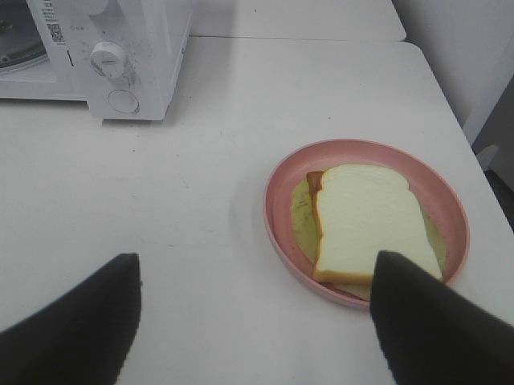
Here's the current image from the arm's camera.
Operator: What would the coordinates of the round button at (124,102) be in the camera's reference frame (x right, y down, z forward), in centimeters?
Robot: -16.1, -9.0, 49.0
